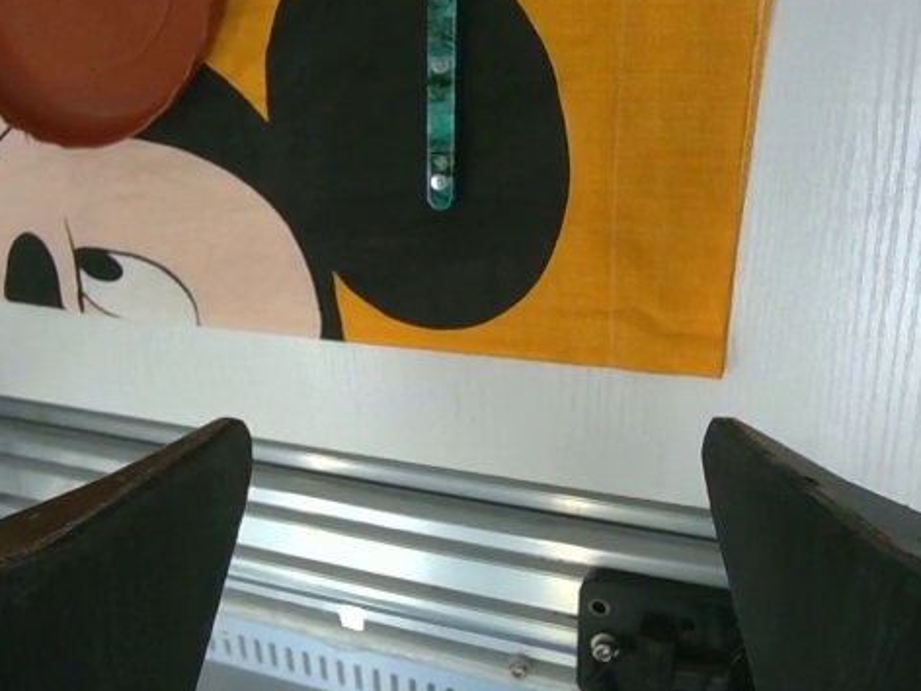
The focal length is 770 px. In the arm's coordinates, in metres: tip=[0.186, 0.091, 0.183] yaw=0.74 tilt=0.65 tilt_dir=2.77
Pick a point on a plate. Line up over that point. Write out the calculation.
Plate: pixel (71, 0)
Spot straight below the gripper: (616, 257)
Error right in the picture ≈ -0.254 m
Error up in the picture ≈ 0.101 m
Picture right, in the arm's axes = (cos(yaw), sin(yaw)) = (cos(0.74), sin(0.74)) = (0.738, 0.674)
Picture up, in the arm's axes = (-sin(yaw), cos(yaw)) = (-0.674, 0.738)
Move = error right · picture right + error up · picture up = -0.254 · (0.738, 0.674) + 0.101 · (-0.674, 0.738) = (-0.256, -0.097) m
New position = tip + move = (0.186, 0.091) + (-0.256, -0.097) = (-0.070, -0.006) m
Length of the move = √((-0.256)² + (-0.097)²) = 0.274 m
Lined up to begin with (within 0.02 m)? 0.274 ≥ 0.02, so no
